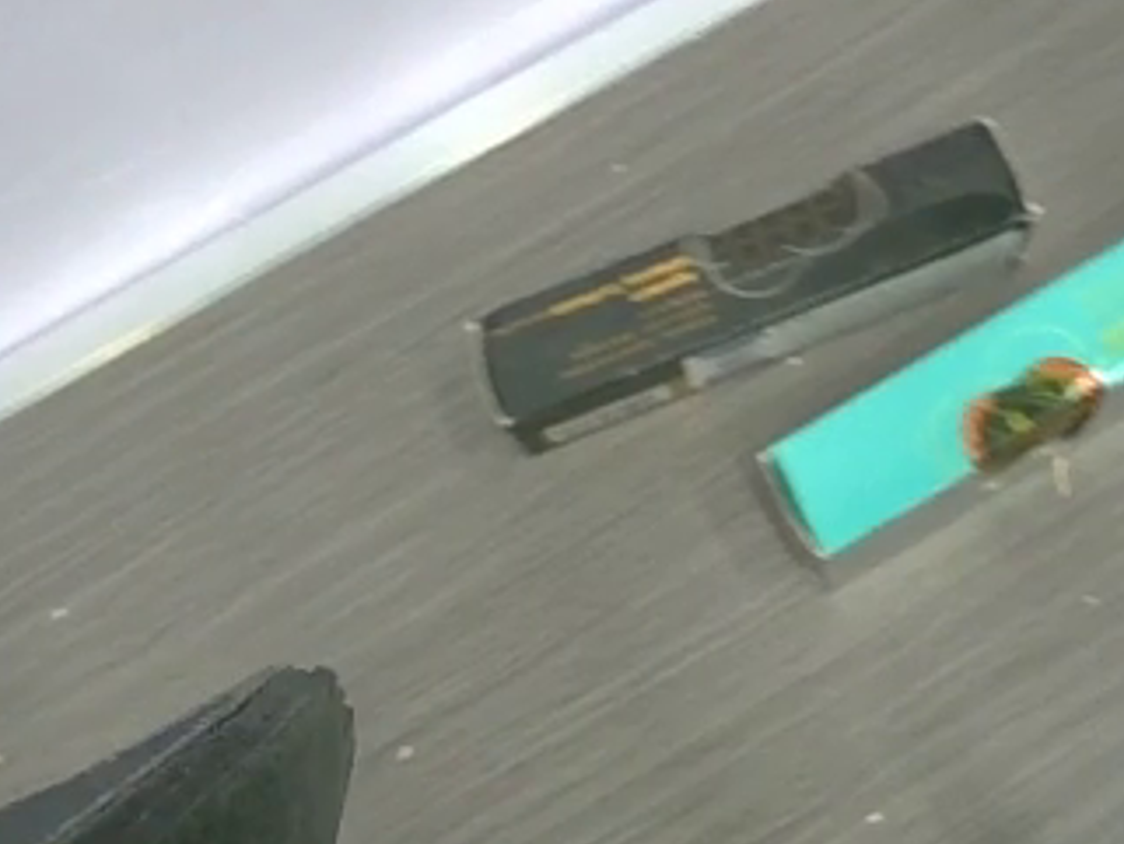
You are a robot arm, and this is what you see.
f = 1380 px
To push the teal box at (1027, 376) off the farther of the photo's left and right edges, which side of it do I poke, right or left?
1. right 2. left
1
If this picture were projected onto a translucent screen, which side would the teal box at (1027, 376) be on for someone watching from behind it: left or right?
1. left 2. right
1
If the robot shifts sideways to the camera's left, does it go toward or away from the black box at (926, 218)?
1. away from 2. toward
1
